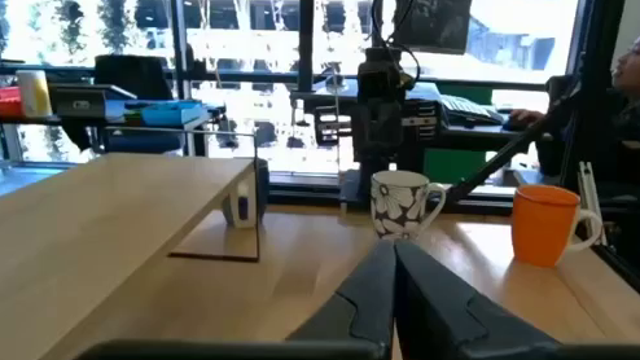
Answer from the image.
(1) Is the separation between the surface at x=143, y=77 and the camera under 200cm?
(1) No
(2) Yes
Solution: 1
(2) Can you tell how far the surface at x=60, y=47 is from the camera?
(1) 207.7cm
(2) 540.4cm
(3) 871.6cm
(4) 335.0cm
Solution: 4
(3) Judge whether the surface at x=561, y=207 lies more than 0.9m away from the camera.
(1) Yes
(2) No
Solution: 2
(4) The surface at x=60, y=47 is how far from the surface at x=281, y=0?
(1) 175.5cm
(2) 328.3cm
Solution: 1
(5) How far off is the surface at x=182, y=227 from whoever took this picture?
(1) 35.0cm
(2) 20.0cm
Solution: 1
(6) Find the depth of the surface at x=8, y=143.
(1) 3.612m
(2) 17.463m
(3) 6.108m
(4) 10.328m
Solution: 1
